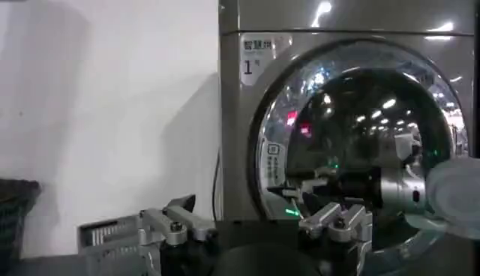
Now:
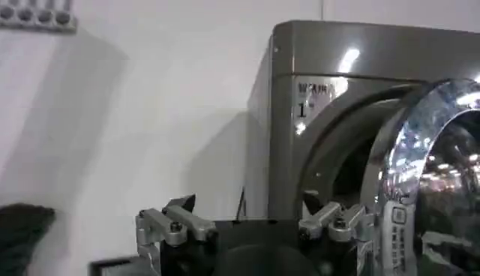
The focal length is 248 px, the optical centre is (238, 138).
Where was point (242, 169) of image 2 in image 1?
[217, 131]
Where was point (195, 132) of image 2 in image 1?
[168, 97]
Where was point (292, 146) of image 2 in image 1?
[241, 103]
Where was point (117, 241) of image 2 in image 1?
[104, 207]
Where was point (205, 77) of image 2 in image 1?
[173, 40]
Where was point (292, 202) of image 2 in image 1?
[242, 154]
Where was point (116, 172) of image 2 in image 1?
[94, 143]
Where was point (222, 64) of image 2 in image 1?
[189, 25]
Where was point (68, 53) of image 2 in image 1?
[23, 21]
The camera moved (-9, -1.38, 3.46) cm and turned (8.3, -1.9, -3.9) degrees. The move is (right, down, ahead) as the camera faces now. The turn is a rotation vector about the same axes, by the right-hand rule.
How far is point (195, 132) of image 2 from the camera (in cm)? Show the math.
In image 1: (168, 97)
Lens distortion: small
Corrected for the turn = (168, 97) rotated by (-8.3, 1.9, 3.9) degrees = (179, 129)
Shift in x = 179 - 195 = -16 px
Pixels from centre = 179 - 238 = -59 px
Depth = (focal length * move right - pixels from centre * move ahead) / shift = (248 * (-9) - (-59) * 3.46) / (-16) = (-2232 - (-204.14)) / (-16) = -2027.86 / (-16) = 126.7 cm
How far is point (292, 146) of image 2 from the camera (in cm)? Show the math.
In image 1: (241, 103)
Lens distortion: small
Corrected for the turn = (241, 103) rotated by (-8.3, 1.9, 3.9) degrees = (250, 140)
Shift in x = 250 - 292 = -42 px
Pixels from centre = 250 - 238 = 12 px
Depth = (focal length * move right - pixels from centre * move ahead) / shift = (248 * (-9) - 12 * 3.46) / (-42) = (-2232 - 41.52) / (-42) = -2273.52 / (-42) = 54.1 cm
